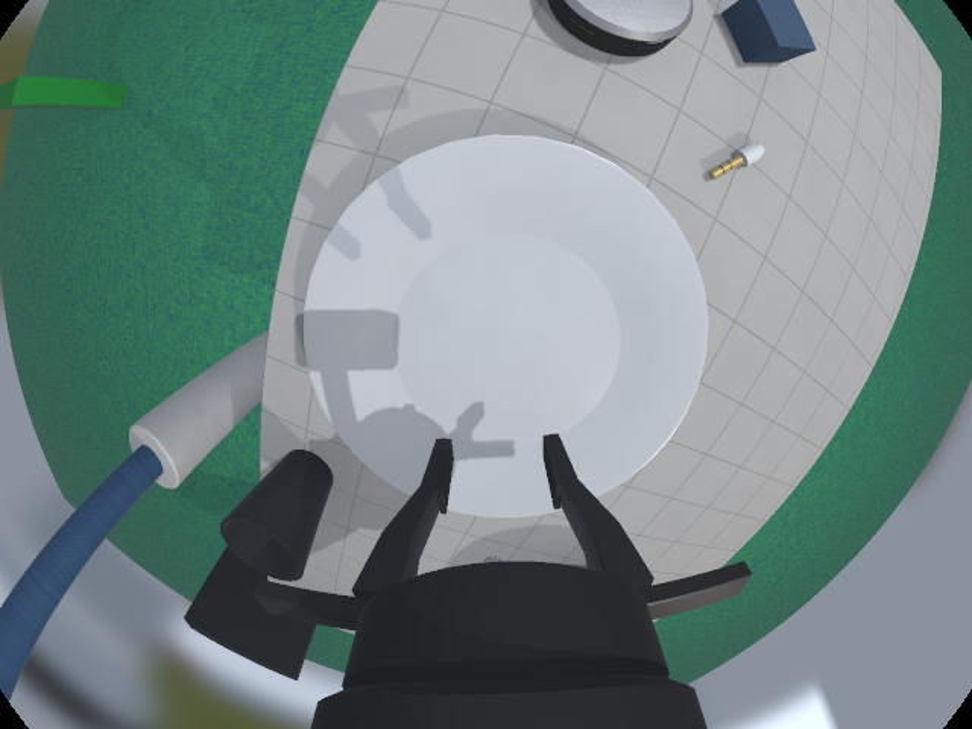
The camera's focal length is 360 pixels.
how far is the cup in front of gripper along the direction its pointing
Give it in inches.

About 1.2 in.

How far ahead, along the approach direction, is the plug from the gripper fingers (inches)?

About 3.2 in.

Distance and direction, both horizontal and vertical, from the gripper's aim to the plate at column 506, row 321 (inches)?

Right 0.3 in, up 1.1 in.

For alignment with the plug, is a left correction of the hand required? Reply YES or NO.

NO.

Compute the up-down displacement of the cup from the gripper's pointing axis in the gripper's frame. Give it in inches.

Down 3.5 in.

